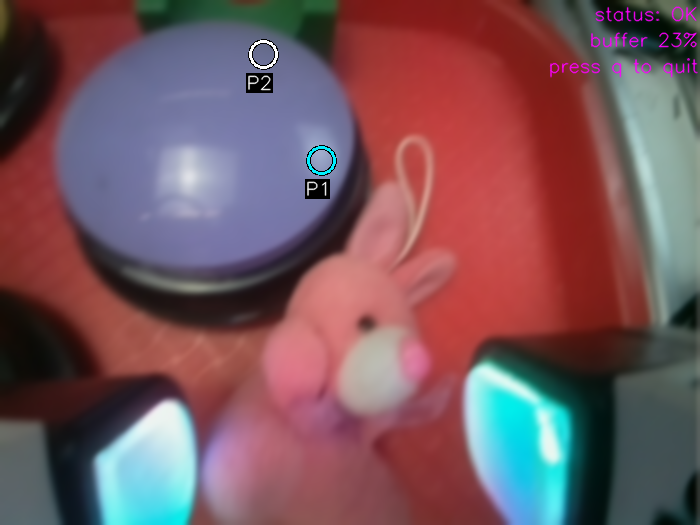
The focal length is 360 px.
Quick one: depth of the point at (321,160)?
approx. 8 centimetres
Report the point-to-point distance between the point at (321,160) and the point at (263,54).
approx. 3 centimetres
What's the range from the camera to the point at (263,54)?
approx. 9 centimetres
